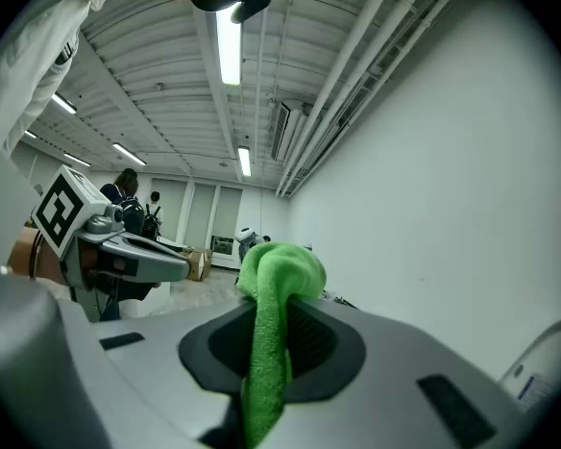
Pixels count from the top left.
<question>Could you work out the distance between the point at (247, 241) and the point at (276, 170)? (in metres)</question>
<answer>approx. 1.841 m</answer>
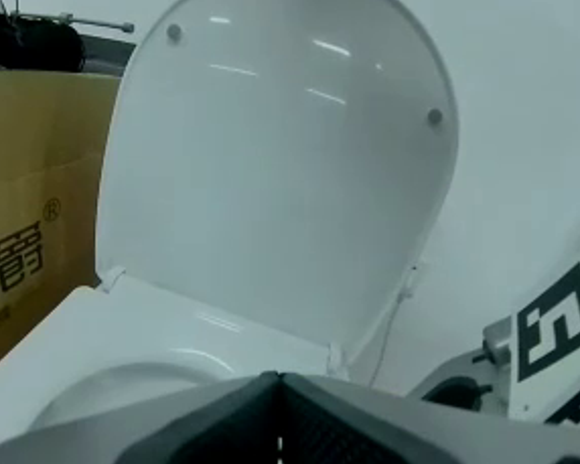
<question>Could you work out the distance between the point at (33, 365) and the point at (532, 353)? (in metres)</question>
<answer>approx. 0.374 m</answer>
